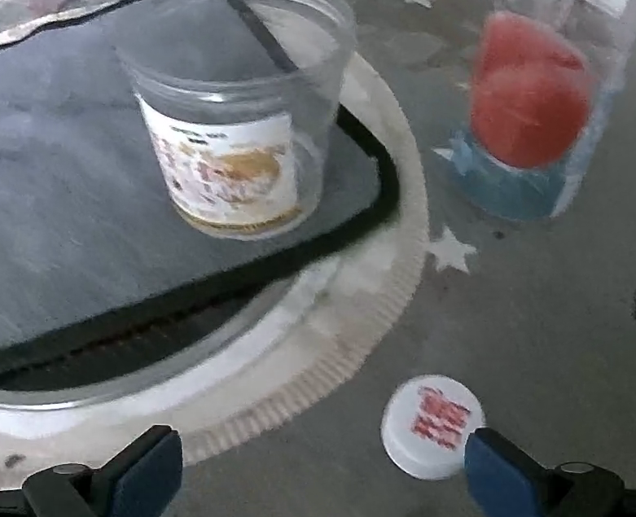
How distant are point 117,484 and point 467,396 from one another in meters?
0.119

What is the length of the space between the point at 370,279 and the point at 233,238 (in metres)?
0.056

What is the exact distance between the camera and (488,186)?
0.242 meters

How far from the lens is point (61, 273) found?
0.225m

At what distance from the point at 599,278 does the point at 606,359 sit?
0.040 meters

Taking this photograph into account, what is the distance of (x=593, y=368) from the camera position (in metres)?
0.210

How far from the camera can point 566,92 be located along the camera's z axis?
19.6cm

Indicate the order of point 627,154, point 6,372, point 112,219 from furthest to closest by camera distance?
point 627,154 → point 112,219 → point 6,372

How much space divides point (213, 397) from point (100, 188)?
113mm

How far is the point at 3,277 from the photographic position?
0.223 m

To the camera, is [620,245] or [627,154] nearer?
[620,245]

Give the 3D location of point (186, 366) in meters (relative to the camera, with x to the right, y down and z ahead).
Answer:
(-0.045, 0.037, 0.206)

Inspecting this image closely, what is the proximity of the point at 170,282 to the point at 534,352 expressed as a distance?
138 millimetres

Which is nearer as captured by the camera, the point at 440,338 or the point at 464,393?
the point at 464,393

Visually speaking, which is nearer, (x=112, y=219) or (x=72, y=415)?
(x=72, y=415)

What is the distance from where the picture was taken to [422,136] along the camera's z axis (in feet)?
0.930

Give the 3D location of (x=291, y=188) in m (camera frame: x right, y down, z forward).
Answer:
(-0.010, -0.026, 0.223)

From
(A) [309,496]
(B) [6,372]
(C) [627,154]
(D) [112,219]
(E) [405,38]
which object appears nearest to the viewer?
(A) [309,496]

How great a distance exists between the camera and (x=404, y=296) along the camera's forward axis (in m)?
0.226

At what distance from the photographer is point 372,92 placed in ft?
0.995

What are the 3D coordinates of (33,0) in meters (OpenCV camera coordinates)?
(-0.197, -0.183, 0.366)

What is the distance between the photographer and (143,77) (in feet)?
0.598

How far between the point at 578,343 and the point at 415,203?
9.0 centimetres
